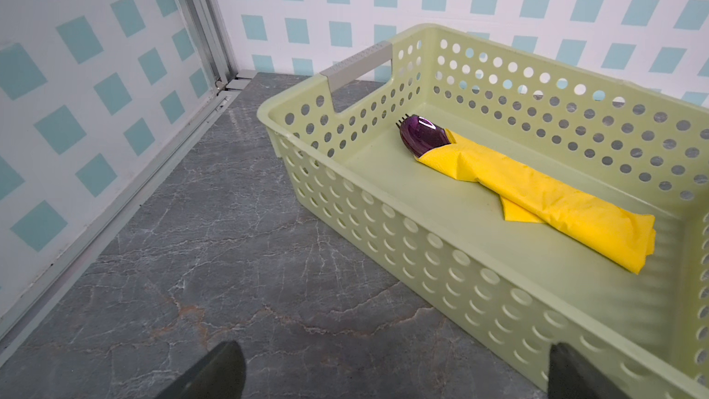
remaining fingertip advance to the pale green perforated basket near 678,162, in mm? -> Still 151 millimetres.
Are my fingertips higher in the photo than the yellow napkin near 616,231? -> No.
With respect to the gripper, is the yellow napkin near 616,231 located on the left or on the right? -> Right, no doubt.
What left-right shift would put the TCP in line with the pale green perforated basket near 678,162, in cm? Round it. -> Estimate: 22 centimetres right.
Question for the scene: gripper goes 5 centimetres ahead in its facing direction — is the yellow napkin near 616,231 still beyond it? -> yes
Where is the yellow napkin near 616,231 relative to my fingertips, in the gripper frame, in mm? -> It's 163 millimetres right, 41 millimetres down and 122 millimetres forward.
